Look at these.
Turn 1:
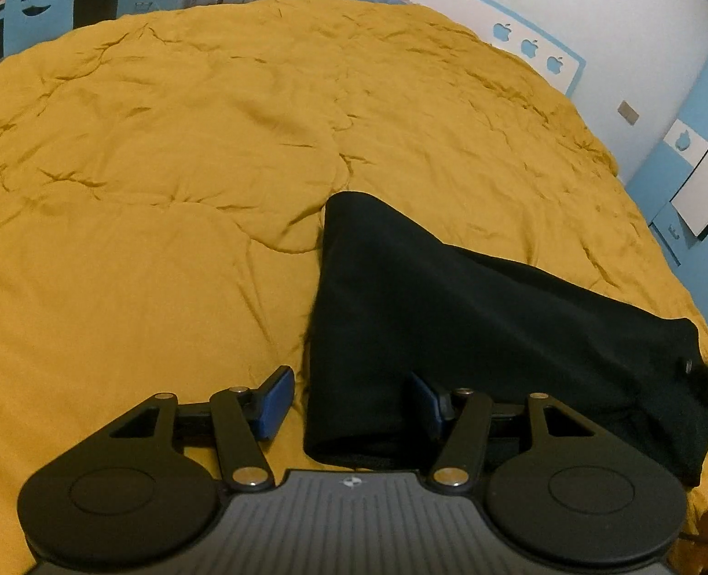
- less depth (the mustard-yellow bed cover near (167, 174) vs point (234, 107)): The mustard-yellow bed cover near (167, 174)
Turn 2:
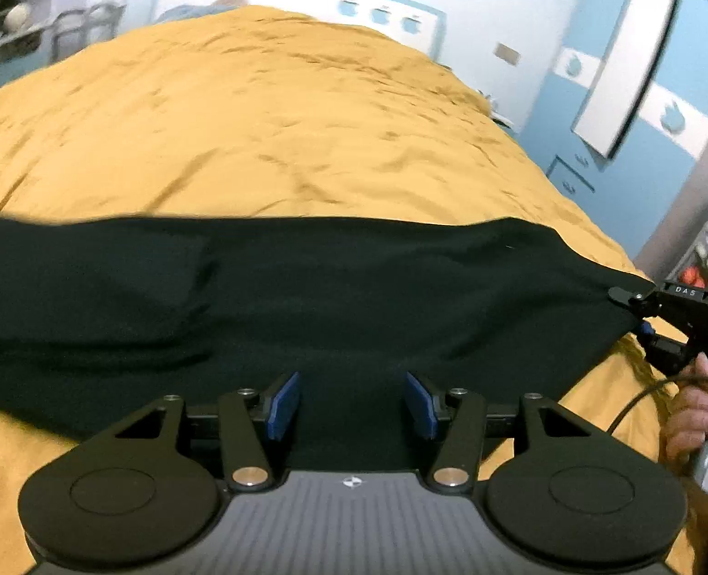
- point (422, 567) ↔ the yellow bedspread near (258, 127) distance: 49.2 centimetres
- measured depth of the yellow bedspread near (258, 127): 42.9 centimetres
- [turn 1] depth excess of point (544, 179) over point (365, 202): 29.0 centimetres
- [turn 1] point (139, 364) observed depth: 12.1 centimetres
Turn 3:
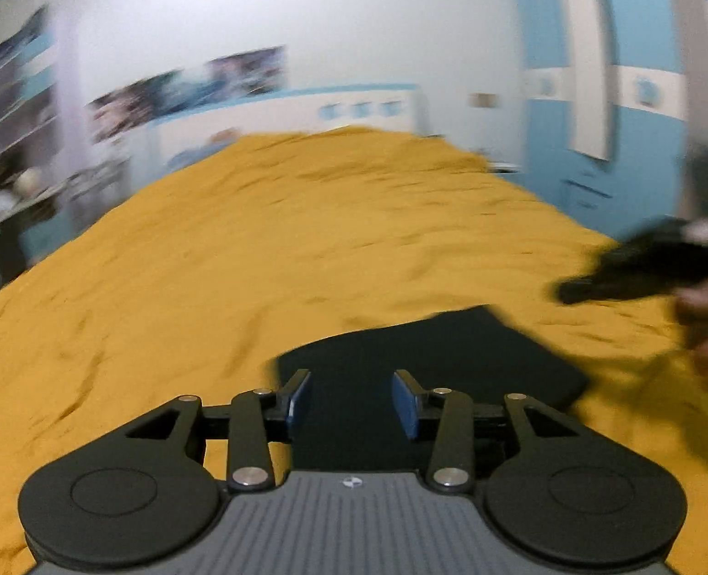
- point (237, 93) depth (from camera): 157.0 centimetres
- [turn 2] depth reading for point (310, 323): 20.1 centimetres
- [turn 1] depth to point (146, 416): 8.0 centimetres
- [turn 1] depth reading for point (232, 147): 23.1 centimetres
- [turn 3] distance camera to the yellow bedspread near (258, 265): 57.5 centimetres
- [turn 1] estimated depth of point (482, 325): 15.7 centimetres
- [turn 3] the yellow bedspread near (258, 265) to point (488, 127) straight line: 187.5 centimetres
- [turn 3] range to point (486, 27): 152.5 centimetres
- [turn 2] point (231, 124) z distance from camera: 42.0 centimetres
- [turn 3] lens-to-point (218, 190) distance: 109.5 centimetres
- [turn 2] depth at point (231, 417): 8.5 centimetres
